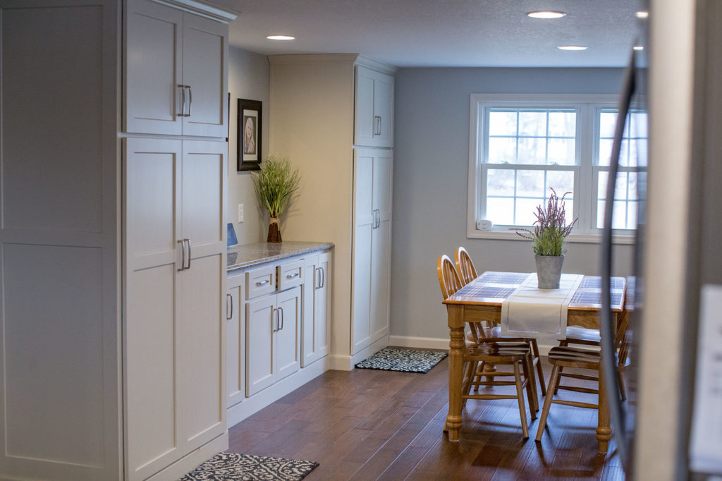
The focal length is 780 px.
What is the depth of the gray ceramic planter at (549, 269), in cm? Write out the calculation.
Endpoints: (549, 255), (549, 289)
Actual size ≈ 19.2 cm
Size in pixels = 289 - 255 = 34 px
Depth = focal length × actual size / size in pixels = 780 × 19.2 / 34 = 440.5 cm
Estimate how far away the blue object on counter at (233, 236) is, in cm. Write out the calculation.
Endpoints: (229, 222), (232, 246)
Actual size ≈ 15.5 cm
Size in pixels = √((232 - 229)² + (246 - 222)²) = 24 px
Depth = focal length × actual size / size in pixels = 780 × 15.5 / 24 = 503.8 cm
